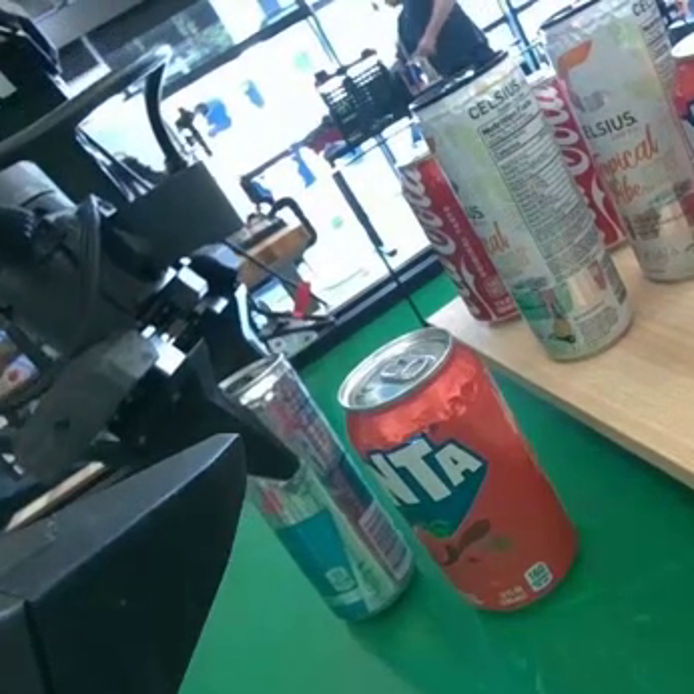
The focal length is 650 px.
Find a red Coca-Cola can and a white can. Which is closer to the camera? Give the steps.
Red Coca-Cola can: pixel (434, 197), depth ≈ 40.0 cm
White can: pixel (488, 131), depth ≈ 29.6 cm
Depths: 29.6 < 40.0
Answer: white can
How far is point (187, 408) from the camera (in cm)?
26.2
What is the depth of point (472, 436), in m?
0.250
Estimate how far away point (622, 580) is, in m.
0.282
